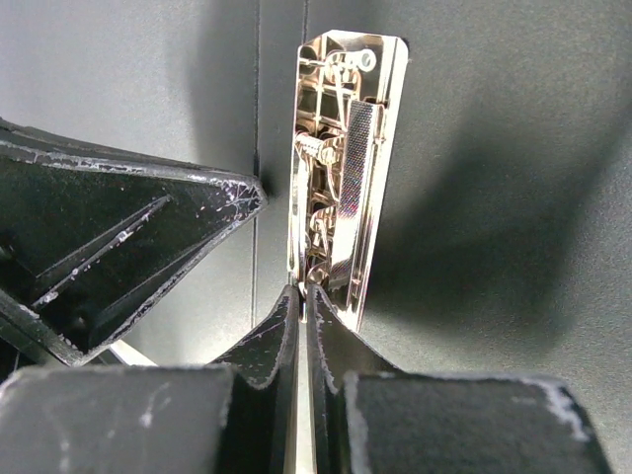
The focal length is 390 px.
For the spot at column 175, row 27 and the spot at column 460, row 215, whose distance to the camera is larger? spot at column 175, row 27
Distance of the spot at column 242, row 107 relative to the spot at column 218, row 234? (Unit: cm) 4.6
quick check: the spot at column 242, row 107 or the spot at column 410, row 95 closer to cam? spot at column 410, row 95
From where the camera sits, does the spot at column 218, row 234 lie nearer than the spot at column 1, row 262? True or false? false
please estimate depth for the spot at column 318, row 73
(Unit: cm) 10.9
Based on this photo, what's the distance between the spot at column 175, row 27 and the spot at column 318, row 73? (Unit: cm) 7.4
